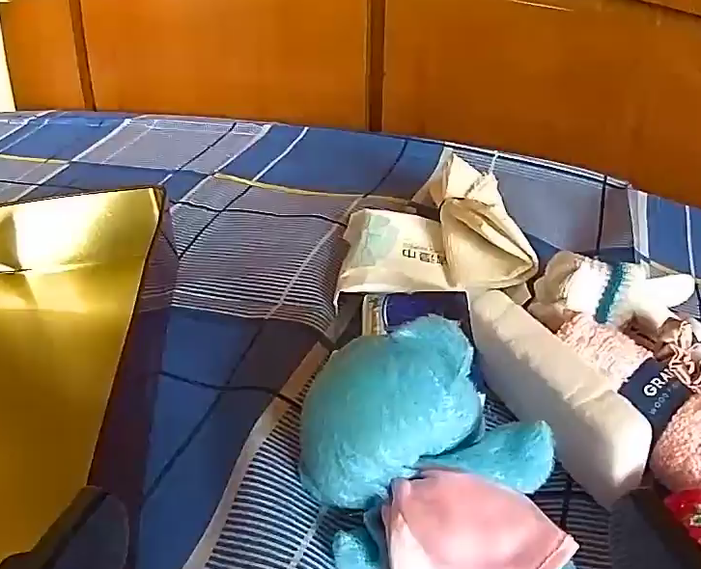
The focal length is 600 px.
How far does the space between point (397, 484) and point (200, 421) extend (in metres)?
0.110

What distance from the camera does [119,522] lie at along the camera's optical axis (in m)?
0.098

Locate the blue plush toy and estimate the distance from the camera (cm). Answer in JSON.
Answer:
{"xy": [401, 404], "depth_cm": 19.1}

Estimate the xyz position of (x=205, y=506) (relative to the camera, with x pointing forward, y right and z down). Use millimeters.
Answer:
(223, -59, 89)

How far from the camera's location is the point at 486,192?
1.208 ft

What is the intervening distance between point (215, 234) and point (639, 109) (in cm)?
36.9

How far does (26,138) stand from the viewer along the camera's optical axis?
1.968 feet

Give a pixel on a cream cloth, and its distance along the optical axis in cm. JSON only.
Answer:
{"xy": [483, 221], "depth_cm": 32.8}

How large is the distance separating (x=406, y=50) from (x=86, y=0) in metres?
0.399

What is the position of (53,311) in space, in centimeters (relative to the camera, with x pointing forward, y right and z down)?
(33.7, -18.4, 1.5)

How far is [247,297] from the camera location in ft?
1.110

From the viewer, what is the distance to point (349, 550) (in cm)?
19.6

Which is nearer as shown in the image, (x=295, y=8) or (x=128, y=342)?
(x=128, y=342)

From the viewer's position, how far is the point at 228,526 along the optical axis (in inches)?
8.37

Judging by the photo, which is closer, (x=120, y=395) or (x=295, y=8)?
(x=120, y=395)

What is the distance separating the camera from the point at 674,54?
42.2cm

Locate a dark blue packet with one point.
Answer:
(415, 310)

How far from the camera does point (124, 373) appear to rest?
0.216 metres

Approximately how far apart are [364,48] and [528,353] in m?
0.401

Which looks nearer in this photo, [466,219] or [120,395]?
[120,395]
